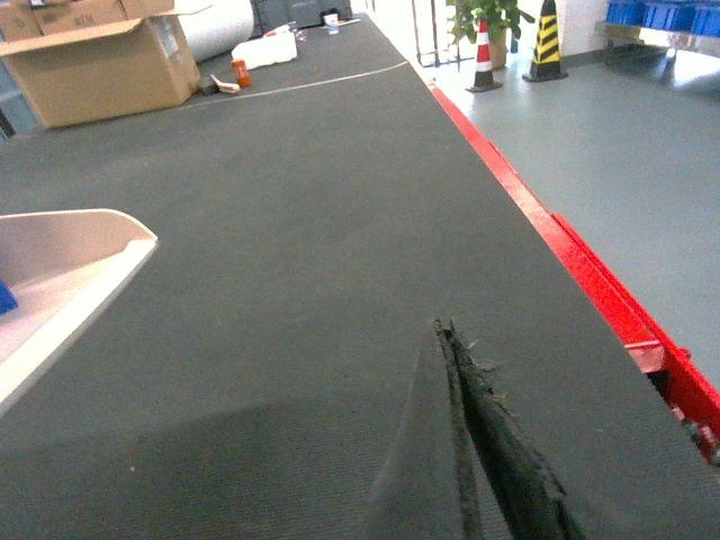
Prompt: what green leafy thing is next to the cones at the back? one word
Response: Plant

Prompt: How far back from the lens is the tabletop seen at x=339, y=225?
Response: About 60.8 centimetres from the camera.

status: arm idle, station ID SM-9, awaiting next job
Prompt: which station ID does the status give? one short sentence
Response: The station ID is SM-9.

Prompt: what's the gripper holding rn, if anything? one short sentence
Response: The gripper doesn't appear to be holding anything.

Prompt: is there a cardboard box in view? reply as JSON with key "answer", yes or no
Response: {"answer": "yes"}

